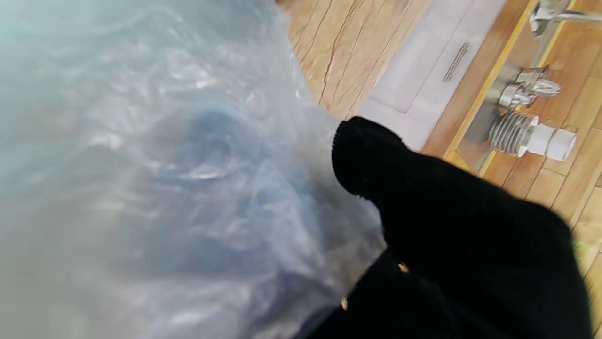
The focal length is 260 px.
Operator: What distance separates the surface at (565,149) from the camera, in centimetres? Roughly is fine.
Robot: ~35 centimetres
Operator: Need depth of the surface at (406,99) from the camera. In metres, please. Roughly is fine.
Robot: ~0.44 metres
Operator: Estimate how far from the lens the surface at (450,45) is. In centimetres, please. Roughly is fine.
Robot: ~45 centimetres
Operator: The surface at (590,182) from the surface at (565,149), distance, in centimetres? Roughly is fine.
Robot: ~5 centimetres
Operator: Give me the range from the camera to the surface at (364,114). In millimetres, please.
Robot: ~450 millimetres
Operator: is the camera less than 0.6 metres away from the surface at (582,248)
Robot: yes
